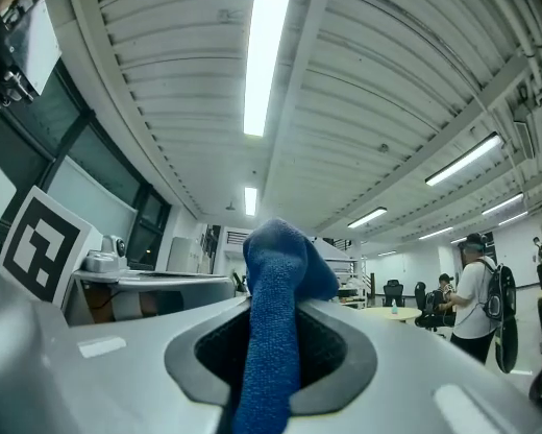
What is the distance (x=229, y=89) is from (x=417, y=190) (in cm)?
341.2

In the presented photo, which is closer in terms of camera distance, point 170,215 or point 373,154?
point 373,154

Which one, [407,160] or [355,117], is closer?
[355,117]

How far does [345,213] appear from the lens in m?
3.34

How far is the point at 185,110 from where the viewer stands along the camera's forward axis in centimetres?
144.3

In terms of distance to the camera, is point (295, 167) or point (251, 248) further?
point (295, 167)

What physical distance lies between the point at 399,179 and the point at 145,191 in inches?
165.16

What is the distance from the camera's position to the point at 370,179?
2.33m

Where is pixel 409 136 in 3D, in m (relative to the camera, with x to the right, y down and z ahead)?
(1.681, -1.004, 1.402)

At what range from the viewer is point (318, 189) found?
2.79 m

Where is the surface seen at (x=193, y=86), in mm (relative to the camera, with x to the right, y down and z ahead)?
(-766, -1273, 1184)

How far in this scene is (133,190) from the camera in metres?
2.20

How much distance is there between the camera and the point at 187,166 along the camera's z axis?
95.38 inches

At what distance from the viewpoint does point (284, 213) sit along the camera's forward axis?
3994 mm

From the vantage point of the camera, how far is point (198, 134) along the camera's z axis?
70.04 inches

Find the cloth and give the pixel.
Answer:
[270, 281]

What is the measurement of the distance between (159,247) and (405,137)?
4.56m

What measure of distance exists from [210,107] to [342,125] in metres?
1.46
